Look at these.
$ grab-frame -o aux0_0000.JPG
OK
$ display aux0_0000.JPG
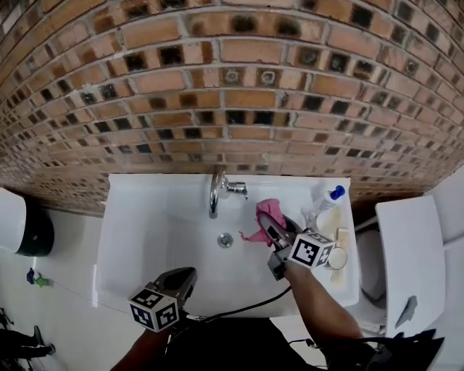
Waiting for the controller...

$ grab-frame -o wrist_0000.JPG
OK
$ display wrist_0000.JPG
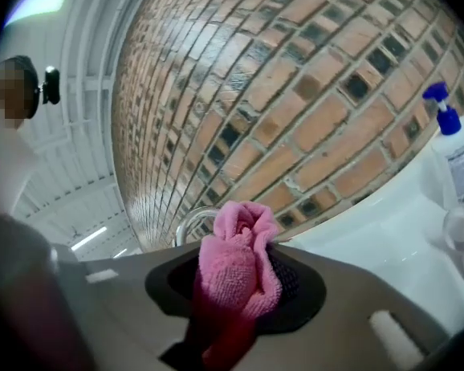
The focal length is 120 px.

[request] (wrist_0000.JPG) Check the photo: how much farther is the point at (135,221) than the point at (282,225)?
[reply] 159.3 centimeters
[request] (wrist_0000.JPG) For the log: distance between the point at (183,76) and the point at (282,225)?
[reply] 50.7 centimeters
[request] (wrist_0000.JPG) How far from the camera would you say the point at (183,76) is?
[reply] 27.0 centimeters
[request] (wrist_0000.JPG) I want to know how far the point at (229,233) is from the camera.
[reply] 8.7 centimeters
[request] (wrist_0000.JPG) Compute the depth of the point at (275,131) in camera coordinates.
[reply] 21.5 centimeters
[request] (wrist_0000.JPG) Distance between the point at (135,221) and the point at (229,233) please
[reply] 261.3 centimeters
